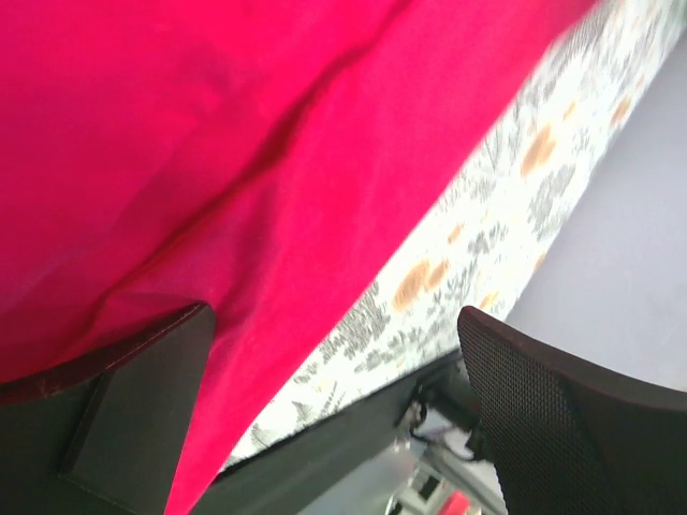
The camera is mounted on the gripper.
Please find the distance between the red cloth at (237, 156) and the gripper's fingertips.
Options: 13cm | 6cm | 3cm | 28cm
6cm
